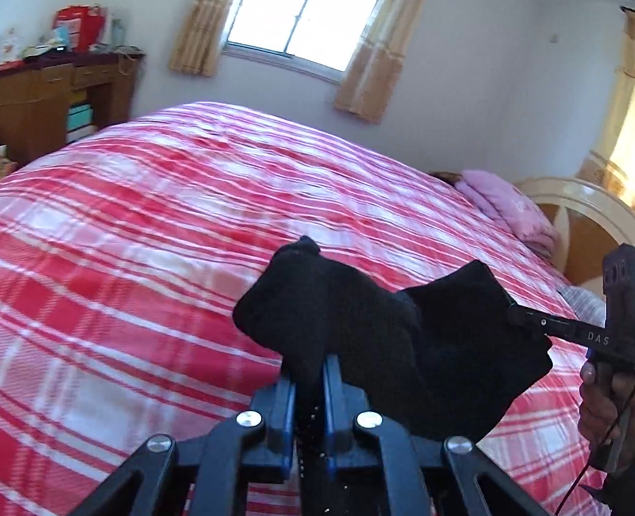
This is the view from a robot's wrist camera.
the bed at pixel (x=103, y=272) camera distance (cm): 21.3
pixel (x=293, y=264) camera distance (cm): 12.9
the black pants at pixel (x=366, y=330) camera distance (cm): 12.9
